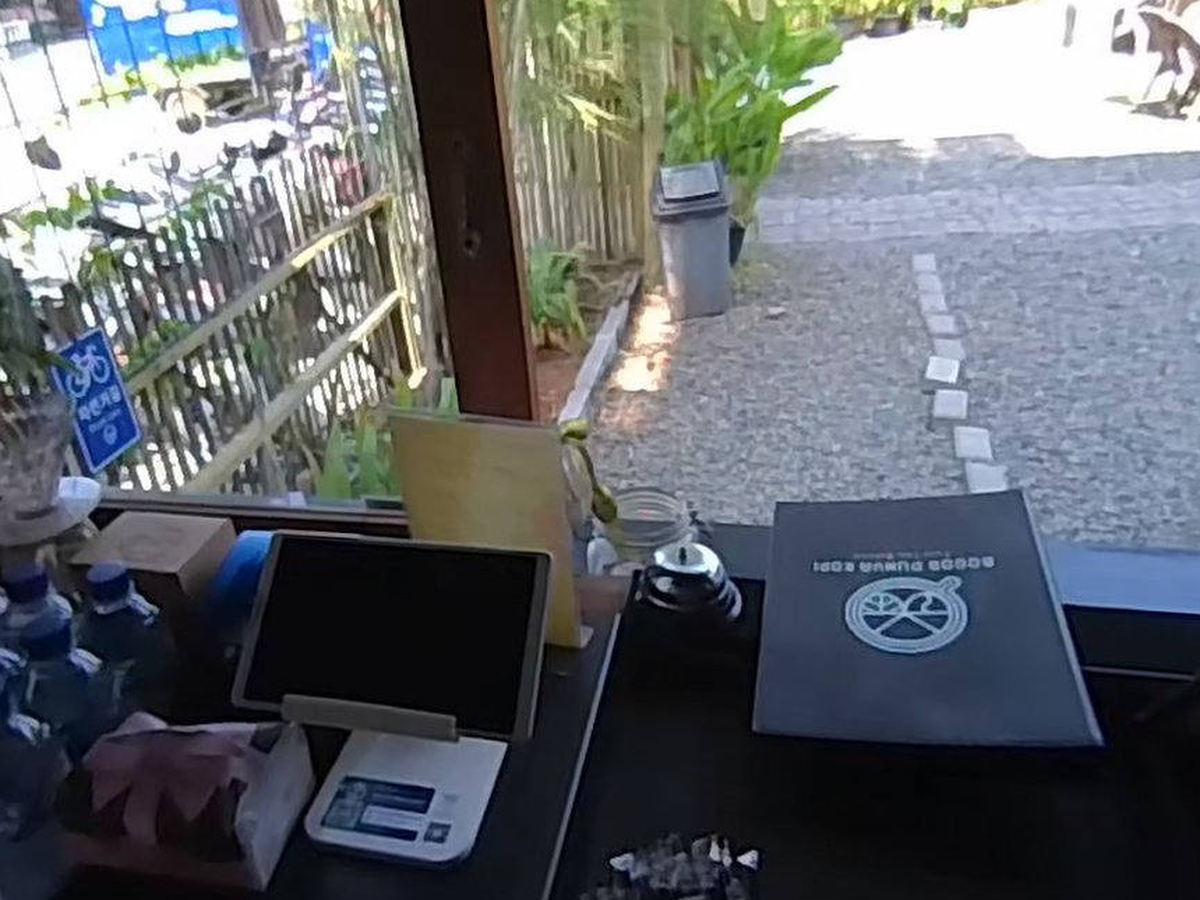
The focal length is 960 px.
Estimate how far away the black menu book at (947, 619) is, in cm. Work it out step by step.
Opposite edges: (750, 719), (1096, 719)
True span ≈ 29.8 cm
Apparent span = 1096 - 750 = 346 px
Distance from the camera = focal length · true span / apparent span = 960 · 29.8 / 346 = 82.7 cm
